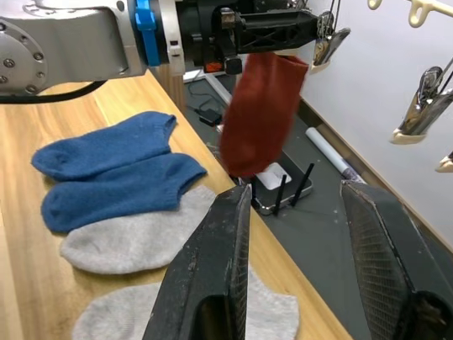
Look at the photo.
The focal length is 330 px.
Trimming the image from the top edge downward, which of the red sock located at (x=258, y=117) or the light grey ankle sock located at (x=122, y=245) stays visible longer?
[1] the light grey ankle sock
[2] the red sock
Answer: [1] the light grey ankle sock
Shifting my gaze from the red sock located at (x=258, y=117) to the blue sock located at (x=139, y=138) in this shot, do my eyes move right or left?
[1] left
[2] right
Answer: [1] left
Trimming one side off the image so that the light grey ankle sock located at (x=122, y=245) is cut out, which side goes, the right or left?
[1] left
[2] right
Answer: [1] left
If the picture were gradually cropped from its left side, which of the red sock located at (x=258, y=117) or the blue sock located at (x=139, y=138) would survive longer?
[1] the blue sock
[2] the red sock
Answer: [2] the red sock
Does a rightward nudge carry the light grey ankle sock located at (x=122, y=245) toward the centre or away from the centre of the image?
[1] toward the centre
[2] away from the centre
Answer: [1] toward the centre
